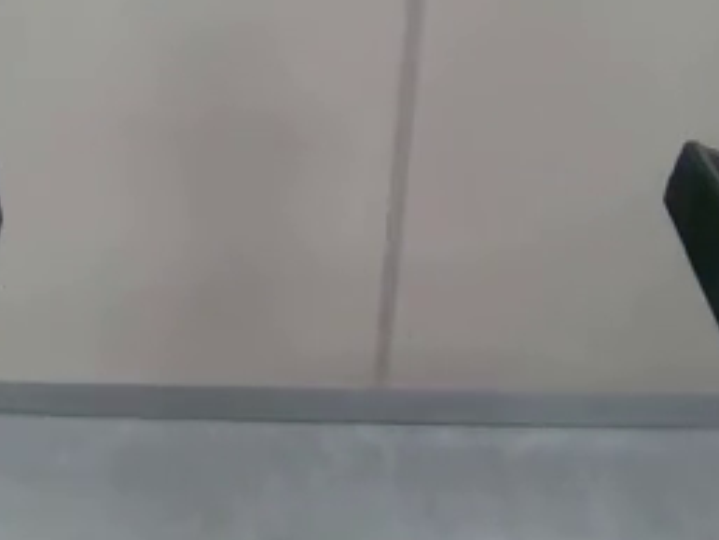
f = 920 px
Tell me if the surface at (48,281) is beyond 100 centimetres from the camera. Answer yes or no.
no
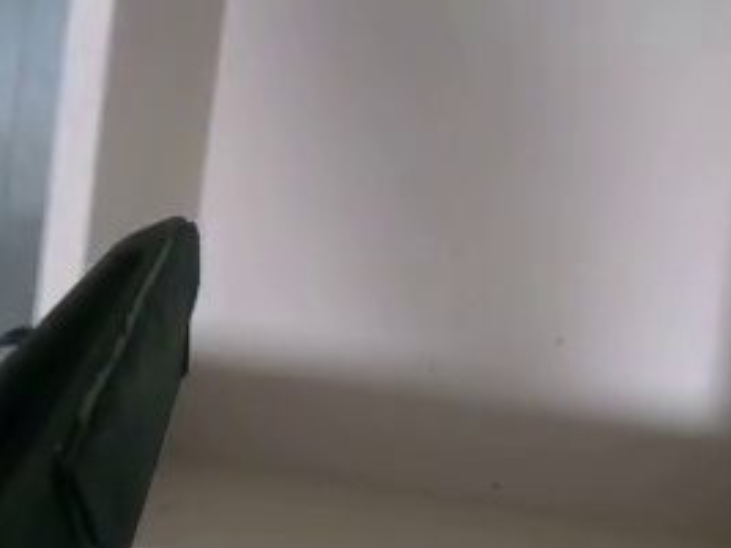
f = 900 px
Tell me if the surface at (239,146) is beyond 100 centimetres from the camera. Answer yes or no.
no
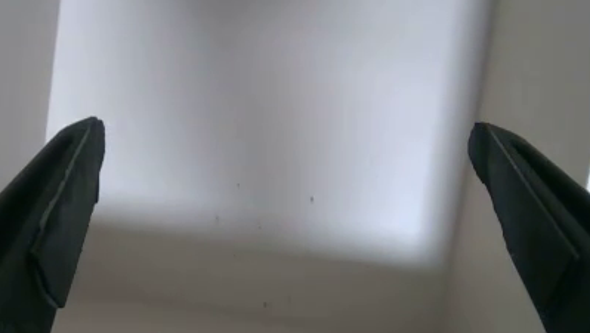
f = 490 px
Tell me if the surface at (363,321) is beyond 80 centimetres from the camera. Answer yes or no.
no
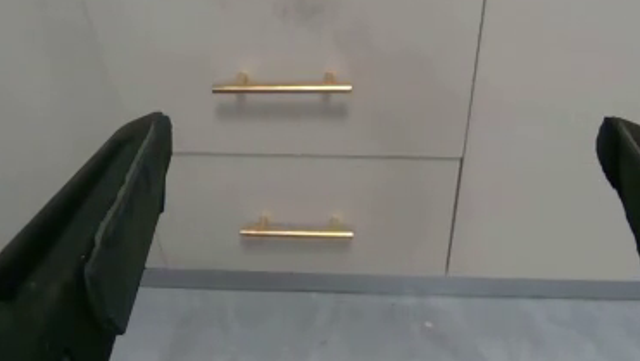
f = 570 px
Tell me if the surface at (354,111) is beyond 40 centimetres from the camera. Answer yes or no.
yes
